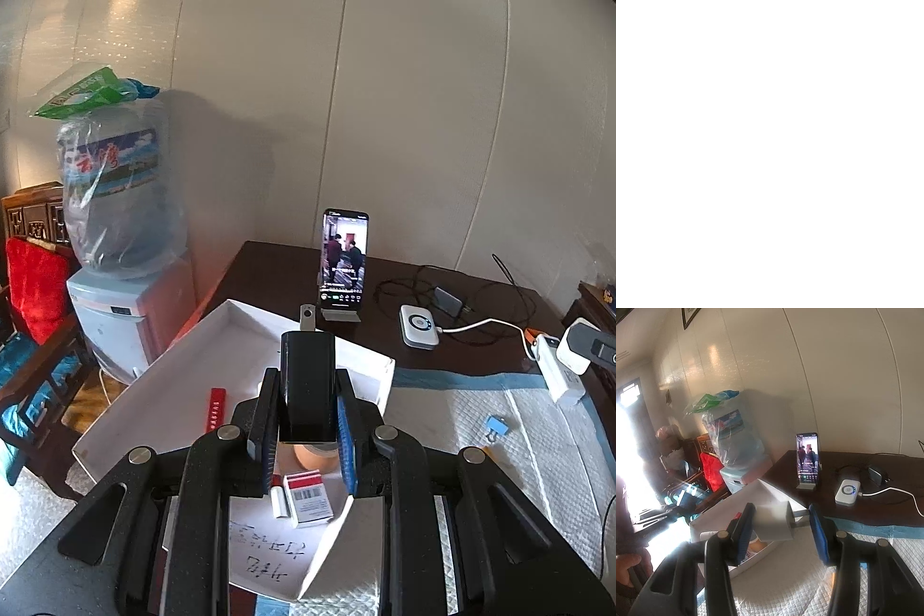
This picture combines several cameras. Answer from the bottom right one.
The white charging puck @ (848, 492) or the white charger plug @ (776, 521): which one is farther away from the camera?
white charging puck

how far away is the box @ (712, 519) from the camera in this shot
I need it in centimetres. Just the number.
45.3

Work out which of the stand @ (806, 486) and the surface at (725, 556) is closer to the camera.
surface at (725, 556)

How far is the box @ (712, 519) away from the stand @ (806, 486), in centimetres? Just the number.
34.1

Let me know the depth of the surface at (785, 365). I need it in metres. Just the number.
0.573

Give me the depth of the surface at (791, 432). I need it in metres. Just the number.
0.757

